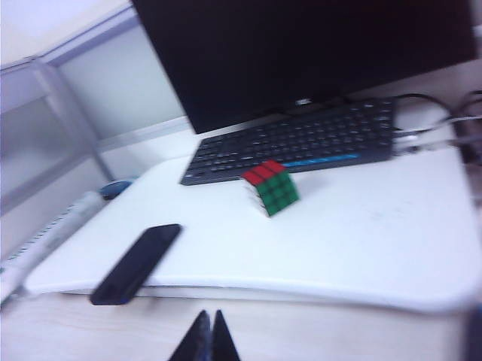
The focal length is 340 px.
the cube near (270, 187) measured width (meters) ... 0.056
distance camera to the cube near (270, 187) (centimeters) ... 49.1
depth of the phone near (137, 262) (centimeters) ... 52.2
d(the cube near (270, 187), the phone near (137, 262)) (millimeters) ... 233
